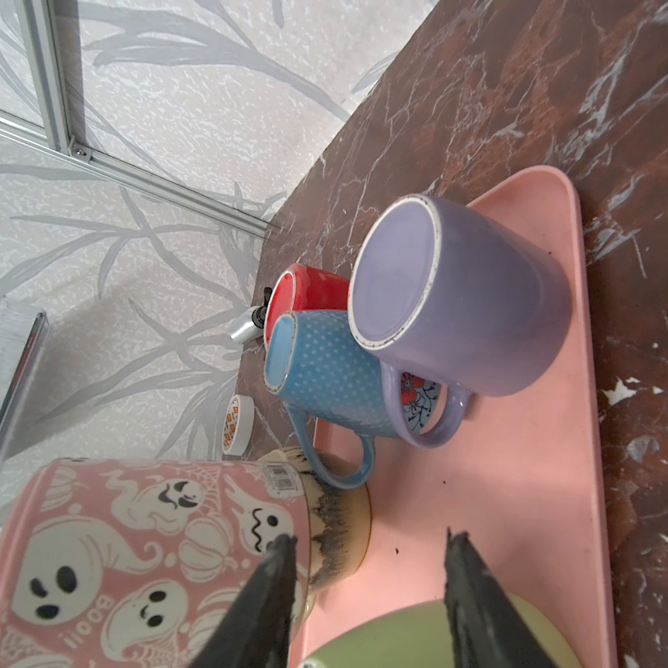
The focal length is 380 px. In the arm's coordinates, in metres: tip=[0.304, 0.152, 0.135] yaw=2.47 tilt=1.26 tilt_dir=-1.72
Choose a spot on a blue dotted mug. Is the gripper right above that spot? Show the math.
Blue dotted mug: pixel (325, 371)
Spot straight below the gripper: (599, 551)
Error right in the picture ≈ -0.094 m
Error up in the picture ≈ 0.091 m
Picture right, in the arm's axes = (cos(yaw), sin(yaw)) = (cos(2.47), sin(2.47)) = (-0.783, 0.622)
Picture up, in the arm's axes = (-sin(yaw), cos(yaw)) = (-0.622, -0.783)
Move = error right × picture right + error up × picture up = -0.094 × (-0.783, 0.622) + 0.091 × (-0.622, -0.783) = (0.017, -0.130) m
Goal = tip + move = (0.304, 0.152) + (0.017, -0.130) = (0.321, 0.022) m
Length of the move = √(0.017² + (-0.130)²) = 0.131 m
Lined up (within 0.02 m)? 0.131 ≥ 0.02, so no
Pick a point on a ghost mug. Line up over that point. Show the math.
Ghost mug: pixel (146, 566)
Spot straight below the gripper: (599, 551)
Error right in the picture ≈ -0.109 m
Error up in the picture ≈ -0.003 m
Picture right, in the arm's axes = (cos(yaw), sin(yaw)) = (cos(2.47), sin(2.47)) = (-0.783, 0.622)
Picture up, in the arm's axes = (-sin(yaw), cos(yaw)) = (-0.622, -0.783)
Move = error right × picture right + error up × picture up = -0.109 × (-0.783, 0.622) + (-0.003) × (-0.622, -0.783) = (0.087, -0.065) m
Goal = tip + move = (0.304, 0.152) + (0.087, -0.065) = (0.391, 0.087) m
Length of the move = √(0.087² + (-0.065)²) = 0.109 m
Lined up before the move (within 0.02 m)? 0.109 ≥ 0.02, so no
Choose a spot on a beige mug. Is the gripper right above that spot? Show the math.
Beige mug: pixel (339, 529)
Spot straight below the gripper: (599, 551)
Error right in the picture ≈ -0.166 m
Error up in the picture ≈ 0.016 m
Picture right, in the arm's axes = (cos(yaw), sin(yaw)) = (cos(2.47), sin(2.47)) = (-0.783, 0.622)
Picture up, in the arm's axes = (-sin(yaw), cos(yaw)) = (-0.622, -0.783)
Move = error right × picture right + error up × picture up = -0.166 × (-0.783, 0.622) + 0.016 × (-0.622, -0.783) = (0.120, -0.116) m
Goal = tip + move = (0.304, 0.152) + (0.120, -0.116) = (0.424, 0.036) m
Length of the move = √(0.120² + (-0.116)²) = 0.167 m
Lined up (within 0.02 m)? 0.167 ≥ 0.02, so no
